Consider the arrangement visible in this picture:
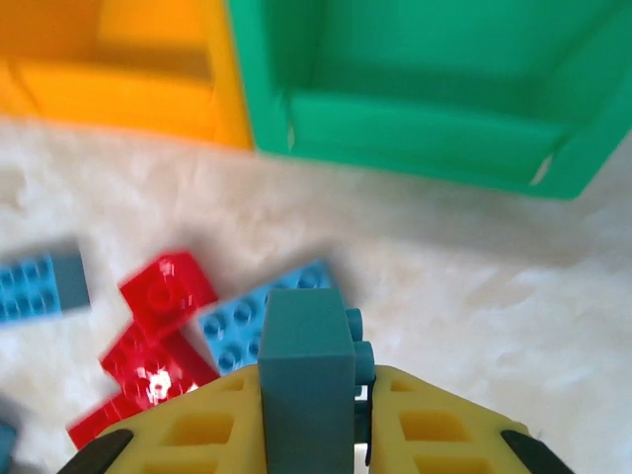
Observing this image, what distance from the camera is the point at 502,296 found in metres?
0.17

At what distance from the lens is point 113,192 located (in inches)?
8.19

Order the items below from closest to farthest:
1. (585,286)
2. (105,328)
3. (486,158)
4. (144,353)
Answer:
(486,158), (585,286), (144,353), (105,328)

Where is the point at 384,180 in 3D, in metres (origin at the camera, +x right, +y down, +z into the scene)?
(0.031, -0.028, 0.178)

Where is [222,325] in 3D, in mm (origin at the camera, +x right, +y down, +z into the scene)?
(-42, 38, 173)

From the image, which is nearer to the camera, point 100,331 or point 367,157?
point 367,157

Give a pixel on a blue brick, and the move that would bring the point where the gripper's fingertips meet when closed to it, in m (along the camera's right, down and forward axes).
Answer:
[306,346], offset (-0.003, -0.015, -0.017)

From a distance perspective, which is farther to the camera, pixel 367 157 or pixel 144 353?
pixel 144 353

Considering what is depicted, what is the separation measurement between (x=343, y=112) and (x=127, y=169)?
130mm

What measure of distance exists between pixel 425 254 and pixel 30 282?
0.20m

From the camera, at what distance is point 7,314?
0.652 feet

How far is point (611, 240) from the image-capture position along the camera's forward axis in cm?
15.9

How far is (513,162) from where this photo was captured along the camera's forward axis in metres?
0.13

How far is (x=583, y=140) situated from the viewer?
0.387 feet

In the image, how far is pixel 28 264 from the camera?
197mm

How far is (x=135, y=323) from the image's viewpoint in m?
0.18

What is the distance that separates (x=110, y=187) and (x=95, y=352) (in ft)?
0.30

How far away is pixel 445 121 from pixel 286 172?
0.08 metres

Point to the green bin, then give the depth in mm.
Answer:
(425, 69), 171 mm
